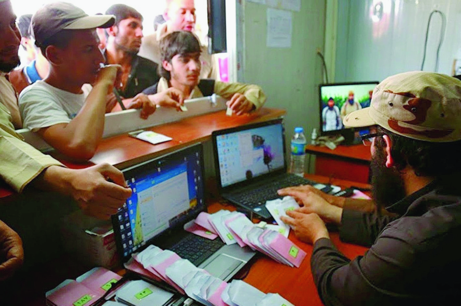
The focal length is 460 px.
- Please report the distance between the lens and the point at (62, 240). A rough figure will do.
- 145 cm.
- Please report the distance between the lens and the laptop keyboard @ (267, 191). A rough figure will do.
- 177 cm.
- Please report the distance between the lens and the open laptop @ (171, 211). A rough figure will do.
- 148 cm.
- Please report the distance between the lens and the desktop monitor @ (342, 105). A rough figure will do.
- 229 cm.
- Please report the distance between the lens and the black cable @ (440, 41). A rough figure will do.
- 253 cm.
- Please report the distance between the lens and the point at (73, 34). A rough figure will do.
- 141 cm.
